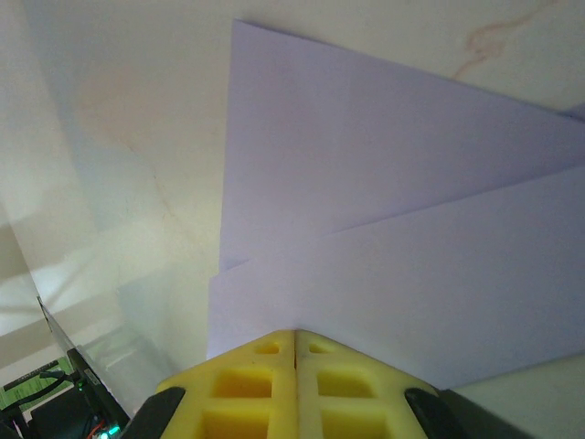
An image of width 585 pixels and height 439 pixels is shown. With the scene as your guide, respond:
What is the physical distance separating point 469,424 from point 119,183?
149 millimetres

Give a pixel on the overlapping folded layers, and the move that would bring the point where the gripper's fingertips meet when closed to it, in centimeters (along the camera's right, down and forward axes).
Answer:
(384,182), offset (1.5, -4.0, -3.2)

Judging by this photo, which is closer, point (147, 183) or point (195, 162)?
point (195, 162)

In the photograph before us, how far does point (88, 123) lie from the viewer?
158mm

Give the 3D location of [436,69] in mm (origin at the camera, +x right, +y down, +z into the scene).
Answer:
(20, -21, 50)

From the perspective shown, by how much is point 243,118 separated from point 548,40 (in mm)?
58

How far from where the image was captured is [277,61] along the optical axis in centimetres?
7.0

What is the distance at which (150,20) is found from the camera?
97 mm

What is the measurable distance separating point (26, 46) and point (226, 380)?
0.698ft

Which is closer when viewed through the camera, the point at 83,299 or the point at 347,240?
the point at 347,240

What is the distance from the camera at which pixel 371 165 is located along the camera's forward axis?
0.205ft

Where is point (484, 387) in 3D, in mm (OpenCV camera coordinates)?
(33, 29, 61)

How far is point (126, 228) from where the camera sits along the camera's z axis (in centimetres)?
16.7

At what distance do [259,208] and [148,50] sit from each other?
0.191ft

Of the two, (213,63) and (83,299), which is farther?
(83,299)

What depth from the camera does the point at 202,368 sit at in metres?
0.07

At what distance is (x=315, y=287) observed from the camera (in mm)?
84

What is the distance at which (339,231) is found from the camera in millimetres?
73
